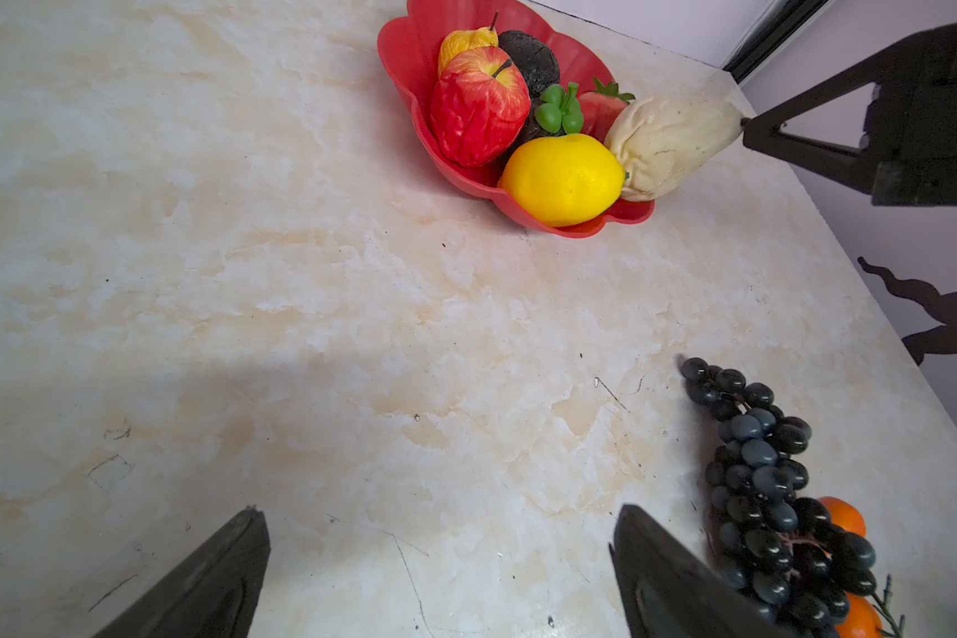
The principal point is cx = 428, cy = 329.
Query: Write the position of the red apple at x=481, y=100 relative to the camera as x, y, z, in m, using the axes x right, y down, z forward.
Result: (0.032, -0.142, 0.258)
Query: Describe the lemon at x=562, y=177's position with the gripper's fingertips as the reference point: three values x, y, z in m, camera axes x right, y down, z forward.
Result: (0.083, -0.138, 0.150)
